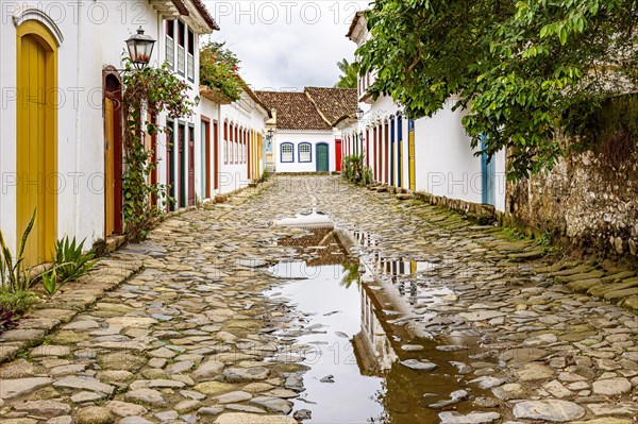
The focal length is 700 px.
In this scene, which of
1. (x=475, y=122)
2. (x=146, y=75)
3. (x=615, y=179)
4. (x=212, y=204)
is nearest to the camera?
(x=475, y=122)

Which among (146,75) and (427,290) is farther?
(146,75)

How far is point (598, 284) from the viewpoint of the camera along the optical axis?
24.3 ft

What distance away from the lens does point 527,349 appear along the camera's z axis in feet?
18.0

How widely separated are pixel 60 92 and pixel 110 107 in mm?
2346

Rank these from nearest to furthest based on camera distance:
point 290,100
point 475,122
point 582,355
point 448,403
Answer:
1. point 448,403
2. point 582,355
3. point 475,122
4. point 290,100

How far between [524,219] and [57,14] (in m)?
7.41

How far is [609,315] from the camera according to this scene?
6.34 metres

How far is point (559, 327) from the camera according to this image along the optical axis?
6062 millimetres

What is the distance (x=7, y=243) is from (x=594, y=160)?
6695 millimetres

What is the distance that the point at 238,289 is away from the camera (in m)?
8.13

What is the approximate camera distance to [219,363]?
5145 millimetres

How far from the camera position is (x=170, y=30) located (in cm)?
1544

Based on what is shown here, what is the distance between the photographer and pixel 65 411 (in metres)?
4.07

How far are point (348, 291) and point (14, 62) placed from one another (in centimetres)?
427

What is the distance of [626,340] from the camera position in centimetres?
553

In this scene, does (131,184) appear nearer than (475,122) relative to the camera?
No

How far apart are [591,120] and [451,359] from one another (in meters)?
4.48

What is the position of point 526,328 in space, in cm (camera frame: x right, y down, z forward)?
(182, 102, 609)

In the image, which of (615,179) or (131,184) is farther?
(131,184)

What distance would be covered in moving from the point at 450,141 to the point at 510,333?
1101 centimetres

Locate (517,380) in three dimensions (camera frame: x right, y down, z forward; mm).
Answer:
(1352, 1152, 4742)

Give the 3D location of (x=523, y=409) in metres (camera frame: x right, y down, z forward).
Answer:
(1.23, 1.19, 4.18)
